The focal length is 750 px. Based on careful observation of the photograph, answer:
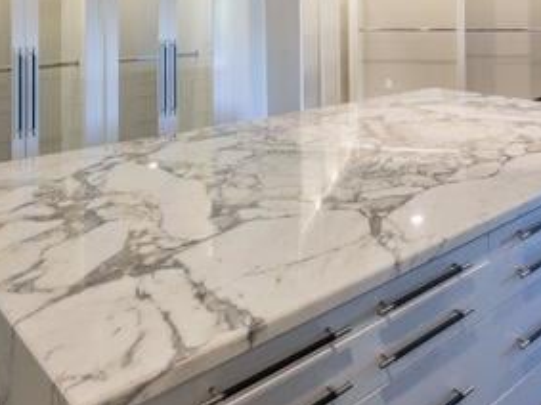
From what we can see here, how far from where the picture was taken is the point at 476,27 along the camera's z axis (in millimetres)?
8356

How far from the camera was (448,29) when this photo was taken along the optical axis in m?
8.28

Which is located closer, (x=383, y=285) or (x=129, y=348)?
(x=129, y=348)

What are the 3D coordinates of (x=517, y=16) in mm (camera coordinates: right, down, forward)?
(2802, -2116, 8188)

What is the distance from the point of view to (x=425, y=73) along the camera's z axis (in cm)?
848

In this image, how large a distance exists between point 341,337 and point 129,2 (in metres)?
3.34

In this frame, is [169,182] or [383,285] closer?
[383,285]

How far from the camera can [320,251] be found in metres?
1.54

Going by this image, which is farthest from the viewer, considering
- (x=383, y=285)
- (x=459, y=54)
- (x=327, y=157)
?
(x=459, y=54)

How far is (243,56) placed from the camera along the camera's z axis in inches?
205

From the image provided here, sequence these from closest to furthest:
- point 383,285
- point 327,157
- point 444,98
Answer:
point 383,285, point 327,157, point 444,98

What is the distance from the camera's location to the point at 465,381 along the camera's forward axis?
1772 mm

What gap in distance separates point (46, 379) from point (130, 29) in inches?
138

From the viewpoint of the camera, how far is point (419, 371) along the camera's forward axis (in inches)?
63.6

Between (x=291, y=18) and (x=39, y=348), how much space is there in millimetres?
4533

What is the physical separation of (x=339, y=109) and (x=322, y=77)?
277 centimetres

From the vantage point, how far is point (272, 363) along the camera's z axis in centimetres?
127

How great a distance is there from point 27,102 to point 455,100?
2198mm

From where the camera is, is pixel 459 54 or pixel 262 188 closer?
pixel 262 188

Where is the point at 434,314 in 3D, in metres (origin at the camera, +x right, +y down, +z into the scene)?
(0.36, 0.24, 1.65)

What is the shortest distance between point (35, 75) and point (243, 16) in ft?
5.49

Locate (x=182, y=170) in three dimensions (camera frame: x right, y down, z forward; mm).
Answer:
(-262, -100, 2324)

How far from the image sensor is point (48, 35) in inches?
158
